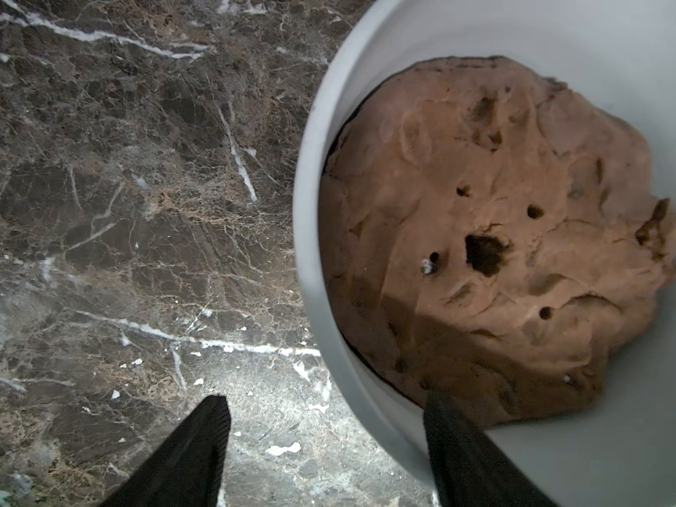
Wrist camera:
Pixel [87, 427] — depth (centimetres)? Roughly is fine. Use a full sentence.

From the lens, pixel [87, 427] is about 23 cm away.

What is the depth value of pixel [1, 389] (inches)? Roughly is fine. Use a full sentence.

Pixel [1, 389] has a depth from the camera of 9 in.

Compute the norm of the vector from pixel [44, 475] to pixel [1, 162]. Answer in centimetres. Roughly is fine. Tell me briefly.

Straight-line distance, pixel [44, 475] to pixel [1, 162]: 24 cm.

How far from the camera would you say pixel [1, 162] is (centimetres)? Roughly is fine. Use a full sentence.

The z-distance from the camera to pixel [1, 162] is 22 cm.

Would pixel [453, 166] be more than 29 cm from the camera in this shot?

no

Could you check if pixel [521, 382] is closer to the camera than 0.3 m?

yes

